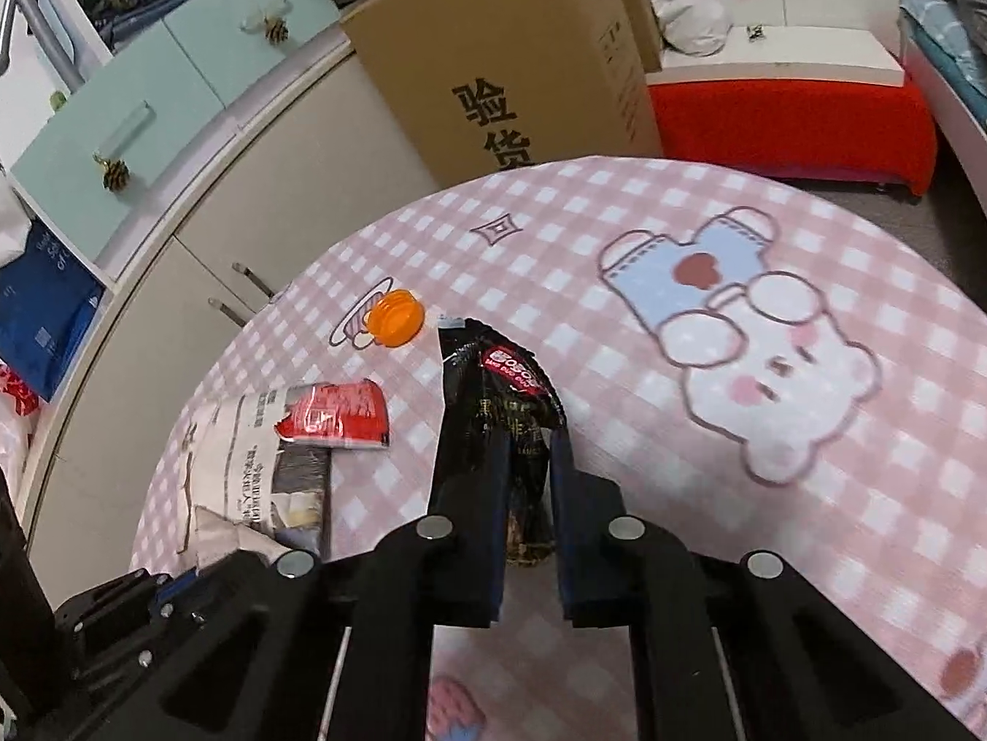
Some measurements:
In reality, the orange cap seen at <395, 318> is 1.2 inches wide.
For the black snack wrapper seen at <492, 381> versus the orange cap seen at <395, 318>, closer to the camera is the black snack wrapper.
The real-world distance between the red-sided low platform seen at <833, 131> and the orange cap seen at <395, 318> is approximately 44.3 inches.
From the viewpoint of this photo, the red-sided low platform seen at <833, 131> is 33.2 inches away.
